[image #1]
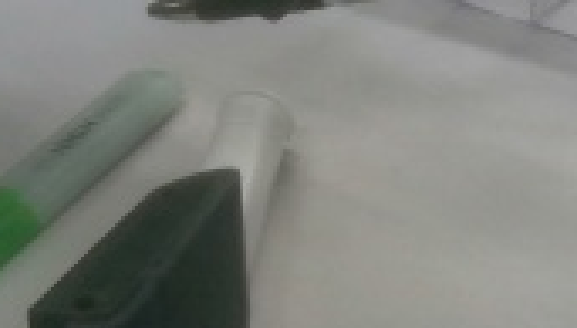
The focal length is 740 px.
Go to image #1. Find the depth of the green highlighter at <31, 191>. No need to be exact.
roughly 10 inches
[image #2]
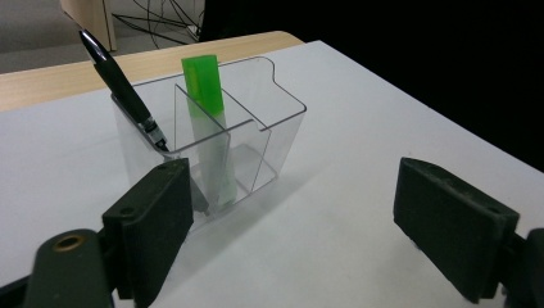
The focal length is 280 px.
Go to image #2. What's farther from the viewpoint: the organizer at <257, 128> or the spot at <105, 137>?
the spot at <105, 137>
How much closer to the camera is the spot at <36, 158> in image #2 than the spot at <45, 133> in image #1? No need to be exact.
3 inches
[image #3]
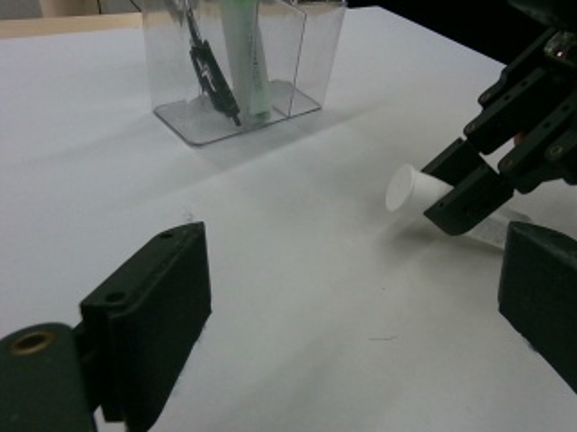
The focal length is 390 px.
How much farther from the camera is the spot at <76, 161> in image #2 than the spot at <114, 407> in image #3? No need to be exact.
7 inches
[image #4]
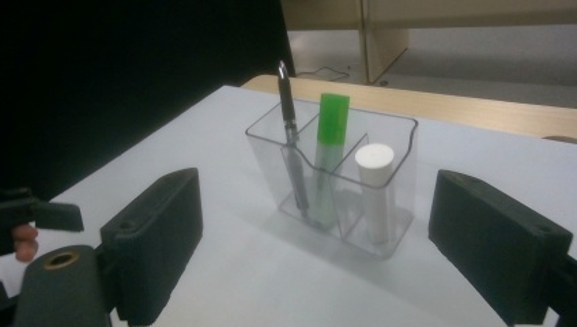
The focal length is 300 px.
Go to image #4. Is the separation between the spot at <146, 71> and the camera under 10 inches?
no
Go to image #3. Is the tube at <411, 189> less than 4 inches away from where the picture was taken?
no
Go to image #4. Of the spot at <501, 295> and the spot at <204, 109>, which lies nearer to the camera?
the spot at <501, 295>
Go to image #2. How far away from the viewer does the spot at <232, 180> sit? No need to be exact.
roughly 8 inches
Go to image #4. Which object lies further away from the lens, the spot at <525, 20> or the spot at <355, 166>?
the spot at <525, 20>
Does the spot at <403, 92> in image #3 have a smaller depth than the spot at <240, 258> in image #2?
no
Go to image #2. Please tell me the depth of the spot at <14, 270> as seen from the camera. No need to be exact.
roughly 7 inches
